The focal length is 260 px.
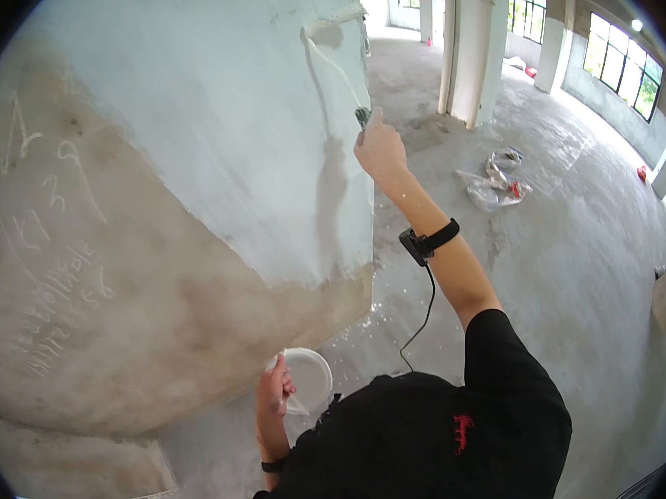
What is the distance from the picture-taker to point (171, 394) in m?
0.900

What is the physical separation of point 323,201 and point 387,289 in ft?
3.975

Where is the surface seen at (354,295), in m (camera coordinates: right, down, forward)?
(0.108, 0.232, 1.266)

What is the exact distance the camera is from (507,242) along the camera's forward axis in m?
1.736

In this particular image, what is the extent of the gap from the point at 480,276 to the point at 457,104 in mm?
3115

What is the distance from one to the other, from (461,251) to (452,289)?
0.062 meters

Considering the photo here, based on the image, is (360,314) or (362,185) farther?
(360,314)

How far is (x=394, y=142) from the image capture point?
380 millimetres

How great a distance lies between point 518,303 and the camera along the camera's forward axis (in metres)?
1.402

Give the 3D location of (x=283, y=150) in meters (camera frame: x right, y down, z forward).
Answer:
(-0.094, -0.193, 0.466)

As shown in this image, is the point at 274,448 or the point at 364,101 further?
the point at 364,101

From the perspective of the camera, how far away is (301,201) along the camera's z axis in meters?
0.597

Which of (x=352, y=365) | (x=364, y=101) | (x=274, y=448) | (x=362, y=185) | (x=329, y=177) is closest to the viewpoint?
(x=274, y=448)

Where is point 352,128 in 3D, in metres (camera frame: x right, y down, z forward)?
(0.043, -0.271, 0.529)

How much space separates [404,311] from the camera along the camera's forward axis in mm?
1640

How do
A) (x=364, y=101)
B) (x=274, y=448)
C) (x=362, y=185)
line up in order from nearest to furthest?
(x=274, y=448) → (x=364, y=101) → (x=362, y=185)

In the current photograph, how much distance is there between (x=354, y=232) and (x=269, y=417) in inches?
24.11

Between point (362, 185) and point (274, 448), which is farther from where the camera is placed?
point (362, 185)

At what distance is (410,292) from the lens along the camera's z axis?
1706 mm

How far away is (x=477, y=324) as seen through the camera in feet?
1.037

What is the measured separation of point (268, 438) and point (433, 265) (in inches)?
16.58

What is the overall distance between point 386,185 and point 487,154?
2.588 metres

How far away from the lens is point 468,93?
2192 mm
